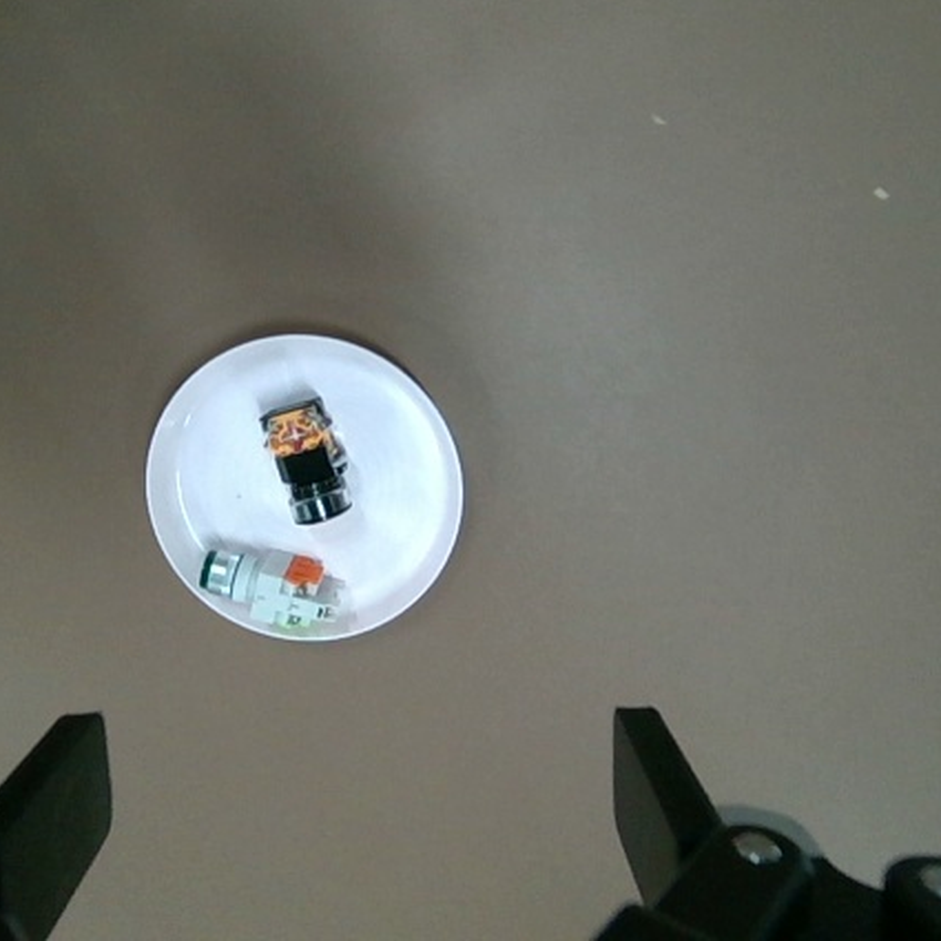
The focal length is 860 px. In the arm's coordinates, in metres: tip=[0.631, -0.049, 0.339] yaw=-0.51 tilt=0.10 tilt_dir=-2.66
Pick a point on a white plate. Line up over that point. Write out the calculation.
White plate: at (218, 497)
Going straight down, the gripper lands at: (423, 403)
Error right in the picture ≈ -0.124 m
Error up in the picture ≈ -0.059 m
Picture right, in the arm's axes = (cos(yaw), sin(yaw)) = (cos(-0.51), sin(-0.51)) = (0.873, -0.488)
Picture up, in the arm's axes = (-sin(yaw), cos(yaw)) = (0.488, 0.873)
Move = error right × picture right + error up × picture up = -0.124 × (0.873, -0.488) + (-0.059) × (0.488, 0.873) = (-0.137, 0.009) m
Goal = tip + move = (0.631, -0.049) + (-0.137, 0.009) = (0.494, -0.040) m
Distance to move = √((-0.137)² + 0.009²) = 0.137 m
Lined up before moving (within 0.02 m)? 0.137 ≥ 0.02, so no
